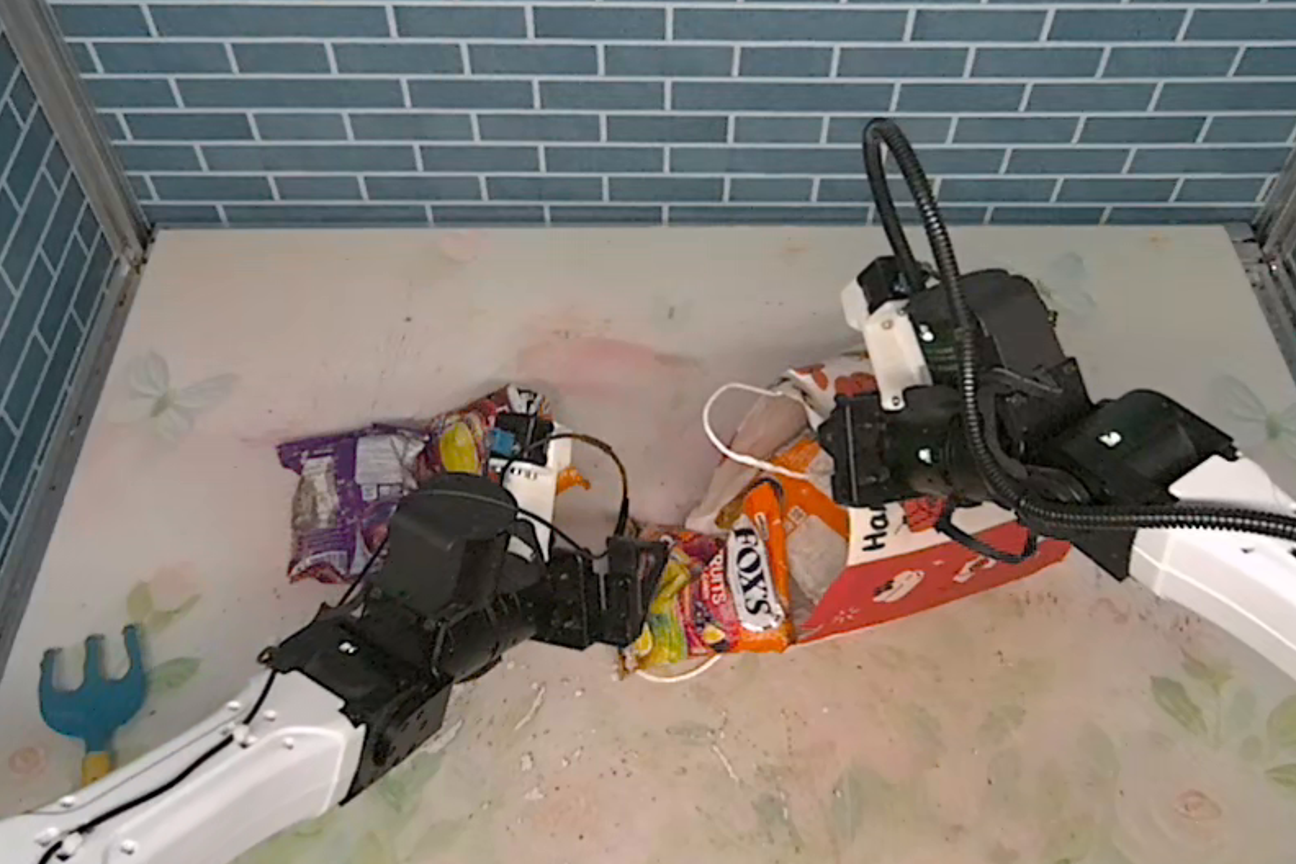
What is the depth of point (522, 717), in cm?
91.5
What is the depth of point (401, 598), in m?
0.654
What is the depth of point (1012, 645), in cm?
95.4
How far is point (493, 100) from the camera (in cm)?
116.1
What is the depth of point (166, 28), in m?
1.104
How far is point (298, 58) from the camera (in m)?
1.125
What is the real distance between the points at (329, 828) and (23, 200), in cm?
62.9
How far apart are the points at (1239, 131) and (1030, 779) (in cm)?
68.7
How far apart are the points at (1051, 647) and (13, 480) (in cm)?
90.4
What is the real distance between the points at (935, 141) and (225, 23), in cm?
68.6
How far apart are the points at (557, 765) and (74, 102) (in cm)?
75.9
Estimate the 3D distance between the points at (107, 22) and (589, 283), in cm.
51.1
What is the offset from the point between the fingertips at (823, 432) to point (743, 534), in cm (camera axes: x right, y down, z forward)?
-4.7, 8.8, 11.8
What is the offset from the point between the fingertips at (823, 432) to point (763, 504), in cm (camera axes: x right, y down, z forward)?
-2.9, 6.9, 14.3
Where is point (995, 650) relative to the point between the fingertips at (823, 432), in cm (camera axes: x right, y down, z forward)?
15.3, 18.2, 12.7
